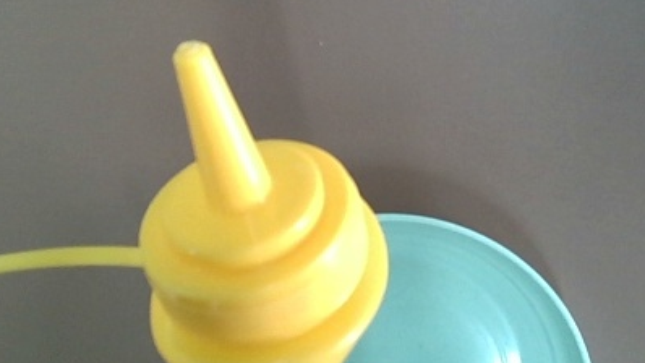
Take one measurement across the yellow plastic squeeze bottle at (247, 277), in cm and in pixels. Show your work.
True size ≈ 4.1 cm
Edge pixels: (145, 258), (380, 303)
Apparent size = √((380 − 145)² + (303 − 258)²) = 239 px
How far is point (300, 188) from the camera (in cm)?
10.6
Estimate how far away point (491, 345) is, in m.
0.333
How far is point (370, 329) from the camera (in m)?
0.341
